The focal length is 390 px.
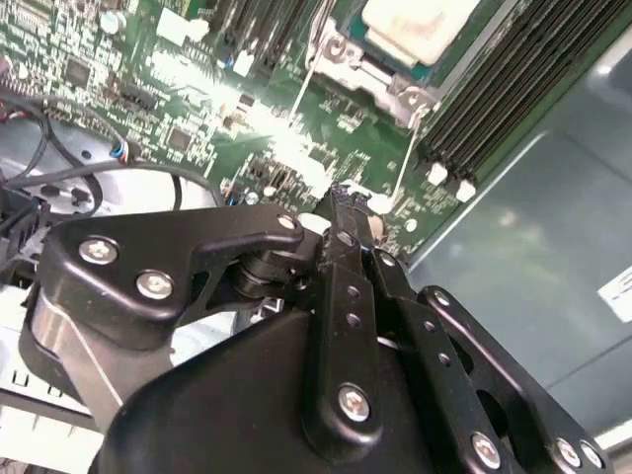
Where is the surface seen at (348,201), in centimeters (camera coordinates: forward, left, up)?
(15.9, -1.4, 1.3)

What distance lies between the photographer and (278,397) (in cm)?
6.5

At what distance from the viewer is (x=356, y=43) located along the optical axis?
185 mm

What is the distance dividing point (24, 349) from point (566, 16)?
23.7 centimetres

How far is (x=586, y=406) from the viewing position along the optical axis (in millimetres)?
128

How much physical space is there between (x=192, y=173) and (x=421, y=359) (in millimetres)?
178

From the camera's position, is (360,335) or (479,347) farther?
(479,347)

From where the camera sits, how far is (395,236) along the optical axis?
0.255 m

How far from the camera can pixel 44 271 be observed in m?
0.066

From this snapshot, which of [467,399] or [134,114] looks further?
[134,114]

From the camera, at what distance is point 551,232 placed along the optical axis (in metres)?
0.174

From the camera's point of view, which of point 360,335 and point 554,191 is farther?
point 554,191

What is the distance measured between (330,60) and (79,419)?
0.820 feet

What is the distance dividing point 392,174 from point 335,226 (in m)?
0.107

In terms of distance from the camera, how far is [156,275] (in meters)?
0.072

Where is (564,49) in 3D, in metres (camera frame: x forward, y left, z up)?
(0.187, -0.121, 0.090)

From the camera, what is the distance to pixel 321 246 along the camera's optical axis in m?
0.120

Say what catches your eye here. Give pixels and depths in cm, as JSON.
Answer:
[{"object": "small square pale-topped cpu", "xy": [416, 24], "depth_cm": 17.7}, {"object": "thin locking lever", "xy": [405, 158], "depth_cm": 22.3}]
